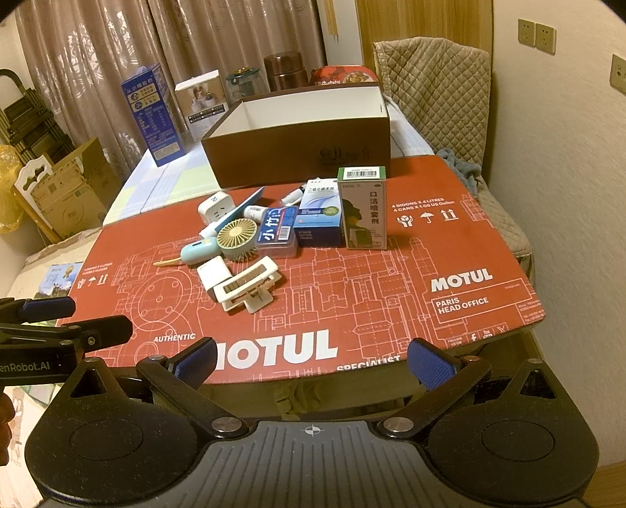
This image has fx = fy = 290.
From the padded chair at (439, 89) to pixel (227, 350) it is 94.2 centimeters.
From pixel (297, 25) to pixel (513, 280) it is 168.1 centimeters.
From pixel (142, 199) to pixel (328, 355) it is 59.4 centimeters.
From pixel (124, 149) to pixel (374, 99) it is 177.0 centimeters.
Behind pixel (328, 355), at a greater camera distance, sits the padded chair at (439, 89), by 43.8 centimeters.
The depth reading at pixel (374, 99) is 58.9 centimeters.
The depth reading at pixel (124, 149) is 156.0 centimeters.
